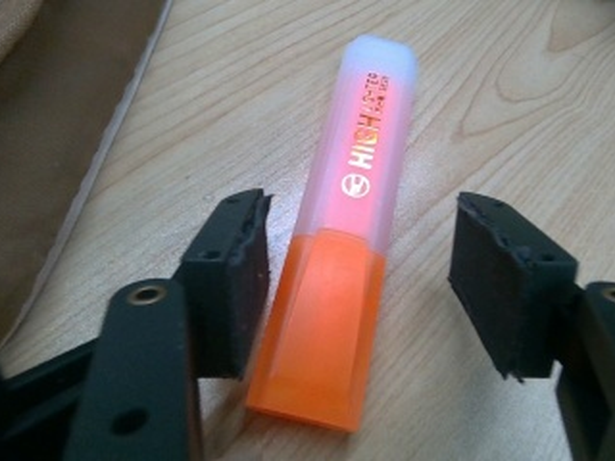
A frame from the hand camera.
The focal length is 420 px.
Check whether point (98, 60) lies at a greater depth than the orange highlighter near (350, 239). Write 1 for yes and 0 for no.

1

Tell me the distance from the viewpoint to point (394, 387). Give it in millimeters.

99 mm.

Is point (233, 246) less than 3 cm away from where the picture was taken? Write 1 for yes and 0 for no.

0

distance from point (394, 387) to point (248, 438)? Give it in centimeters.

3.5 cm.

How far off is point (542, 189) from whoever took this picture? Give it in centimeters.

13.2 cm.

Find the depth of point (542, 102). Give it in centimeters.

15.2 cm.

